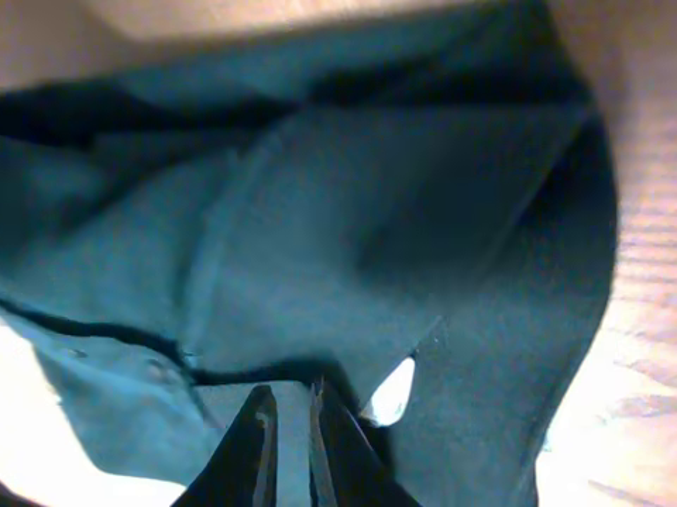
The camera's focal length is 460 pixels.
> From the wrist camera view, how far is the navy garment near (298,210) from the fingertips?
Distance is 5.5 centimetres.
